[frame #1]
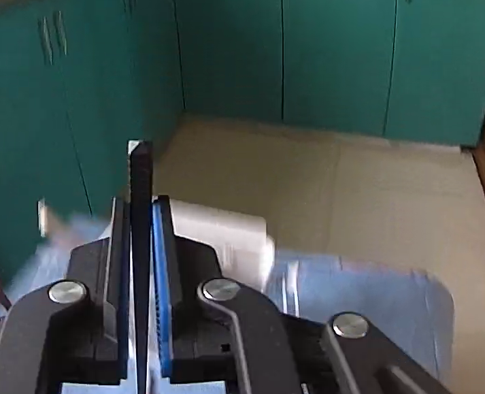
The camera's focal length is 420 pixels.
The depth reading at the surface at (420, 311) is 47 cm.
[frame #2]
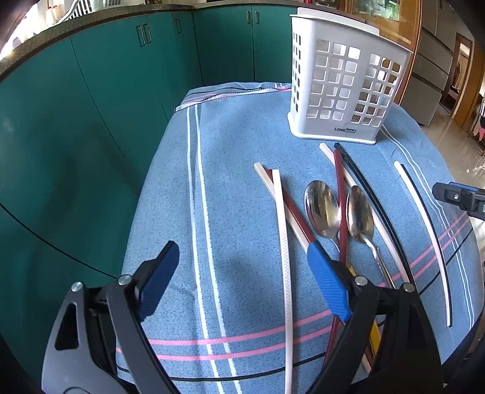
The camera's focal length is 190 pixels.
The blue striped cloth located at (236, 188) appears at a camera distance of 19 cm.
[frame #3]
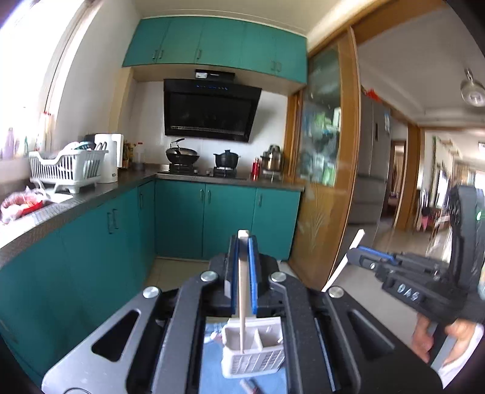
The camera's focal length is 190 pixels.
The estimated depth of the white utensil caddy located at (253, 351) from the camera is 25 cm.
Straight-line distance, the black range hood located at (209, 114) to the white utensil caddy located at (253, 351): 179 cm.
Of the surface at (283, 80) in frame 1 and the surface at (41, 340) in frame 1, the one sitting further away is the surface at (283, 80) in frame 1.
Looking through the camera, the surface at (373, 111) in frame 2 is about 18 cm away.
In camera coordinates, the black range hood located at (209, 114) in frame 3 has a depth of 166 cm.
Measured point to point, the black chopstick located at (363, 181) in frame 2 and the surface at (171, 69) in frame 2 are 101 cm apart.
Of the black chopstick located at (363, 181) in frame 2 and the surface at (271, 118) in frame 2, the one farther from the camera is the surface at (271, 118) in frame 2.
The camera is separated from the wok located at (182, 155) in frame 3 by 152 cm.
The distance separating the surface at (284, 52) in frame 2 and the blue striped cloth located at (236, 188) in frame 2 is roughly 142 cm.
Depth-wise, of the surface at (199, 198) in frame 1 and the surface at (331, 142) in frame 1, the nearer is the surface at (199, 198) in frame 1.
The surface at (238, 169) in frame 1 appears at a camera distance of 154 cm.
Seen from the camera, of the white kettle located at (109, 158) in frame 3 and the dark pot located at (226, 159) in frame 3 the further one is the dark pot.
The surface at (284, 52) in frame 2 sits 109 cm from the camera.
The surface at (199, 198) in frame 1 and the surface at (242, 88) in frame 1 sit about 51 cm from each other.
